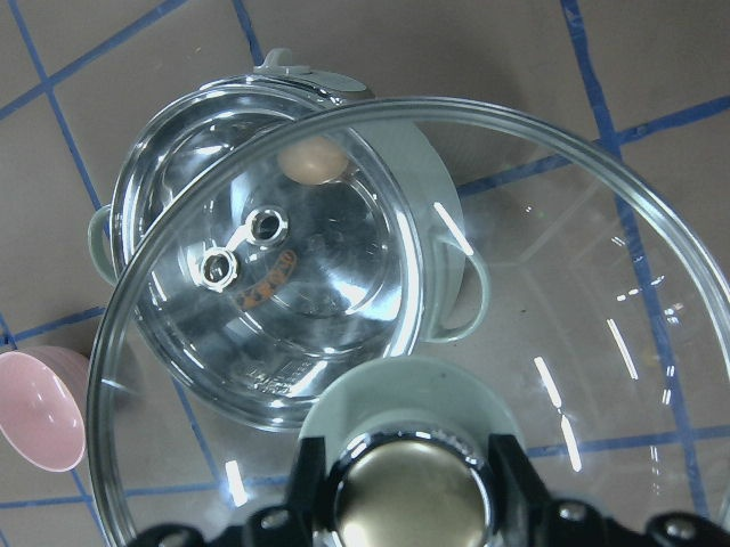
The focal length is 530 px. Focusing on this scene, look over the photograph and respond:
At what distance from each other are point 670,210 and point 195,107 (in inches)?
11.15

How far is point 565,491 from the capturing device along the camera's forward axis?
0.459 m

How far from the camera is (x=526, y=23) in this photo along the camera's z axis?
0.373 metres

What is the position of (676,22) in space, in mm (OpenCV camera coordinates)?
(200, -162, 342)

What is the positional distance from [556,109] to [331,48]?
184 mm

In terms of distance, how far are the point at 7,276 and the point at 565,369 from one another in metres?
0.646

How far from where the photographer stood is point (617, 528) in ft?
0.344

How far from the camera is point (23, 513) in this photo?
0.776 m

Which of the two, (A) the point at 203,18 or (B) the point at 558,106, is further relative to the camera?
(A) the point at 203,18

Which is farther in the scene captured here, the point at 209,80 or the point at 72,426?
the point at 72,426

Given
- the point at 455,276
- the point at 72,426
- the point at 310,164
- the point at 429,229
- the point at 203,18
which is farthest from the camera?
the point at 72,426

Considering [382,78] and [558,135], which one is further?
[382,78]

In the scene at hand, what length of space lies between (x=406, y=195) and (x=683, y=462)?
319 mm

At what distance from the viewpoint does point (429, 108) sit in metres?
0.202

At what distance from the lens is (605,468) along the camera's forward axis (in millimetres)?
442

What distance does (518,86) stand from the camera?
1.267 feet

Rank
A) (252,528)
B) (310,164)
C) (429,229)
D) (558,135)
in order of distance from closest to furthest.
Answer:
(252,528)
(558,135)
(429,229)
(310,164)

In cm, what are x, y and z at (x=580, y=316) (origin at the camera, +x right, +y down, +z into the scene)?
(16.4, 3.6, 41.6)

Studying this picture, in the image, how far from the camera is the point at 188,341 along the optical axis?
0.378m

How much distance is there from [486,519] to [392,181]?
0.695 ft

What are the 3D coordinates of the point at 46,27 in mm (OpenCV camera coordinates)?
(-325, -242, 522)

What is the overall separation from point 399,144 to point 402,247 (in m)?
0.069

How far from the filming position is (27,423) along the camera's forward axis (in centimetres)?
63.0
